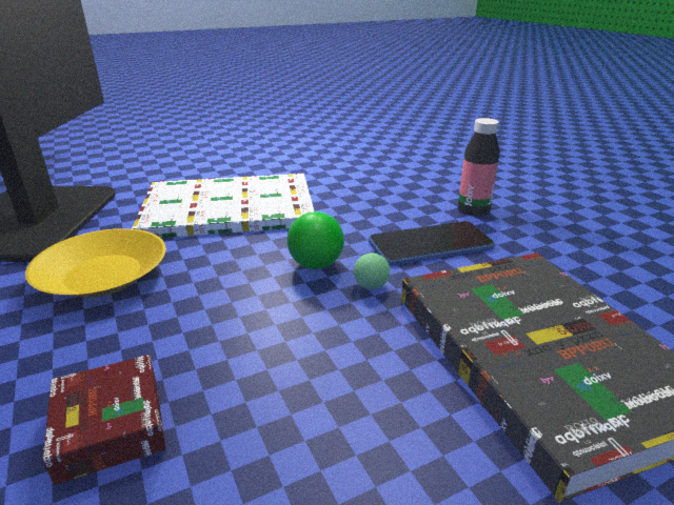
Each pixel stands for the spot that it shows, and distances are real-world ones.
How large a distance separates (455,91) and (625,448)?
1259mm

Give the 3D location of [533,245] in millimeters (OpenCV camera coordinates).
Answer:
(251, -9, 630)

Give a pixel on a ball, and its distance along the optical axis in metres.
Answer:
[315,240], 0.540 metres

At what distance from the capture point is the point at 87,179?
83.1 centimetres

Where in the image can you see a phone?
(430, 242)

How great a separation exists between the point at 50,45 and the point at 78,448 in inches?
25.12

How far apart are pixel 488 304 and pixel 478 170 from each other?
0.26 metres

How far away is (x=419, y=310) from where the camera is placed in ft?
1.60

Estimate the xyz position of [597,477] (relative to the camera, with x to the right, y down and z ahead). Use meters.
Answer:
(0.175, 0.151, 0.332)

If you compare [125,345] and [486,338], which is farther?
[125,345]

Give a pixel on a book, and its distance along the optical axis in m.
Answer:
(553,368), 0.397 m

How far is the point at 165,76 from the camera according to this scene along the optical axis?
163.1 centimetres

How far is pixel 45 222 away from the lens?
0.67 metres

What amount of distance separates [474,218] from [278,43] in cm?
194.9

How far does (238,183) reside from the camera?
2.534 feet

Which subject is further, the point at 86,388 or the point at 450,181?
the point at 450,181

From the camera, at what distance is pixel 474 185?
2.243ft

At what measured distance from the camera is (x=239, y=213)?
0.68 meters

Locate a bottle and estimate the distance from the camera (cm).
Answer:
(479,169), 67.1 cm

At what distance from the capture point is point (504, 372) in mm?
393

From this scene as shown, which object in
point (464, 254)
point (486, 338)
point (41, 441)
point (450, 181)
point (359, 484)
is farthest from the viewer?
point (450, 181)
